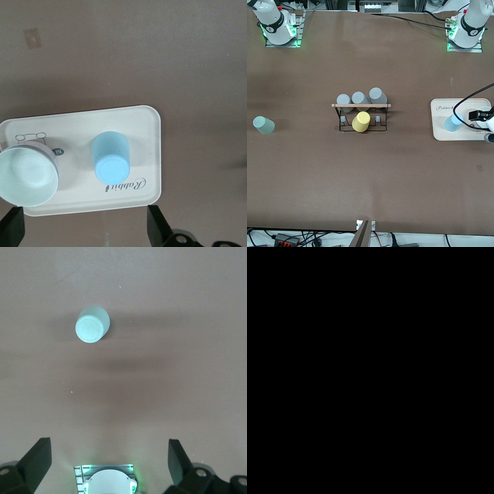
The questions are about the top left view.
Q: After going 50 cm forward, am I still short of the bowl at 23,177? Reply YES or NO.
A: NO
Q: Measure the sideways offset of the bowl at 23,177 from the jaws.
A: 14 cm to the left
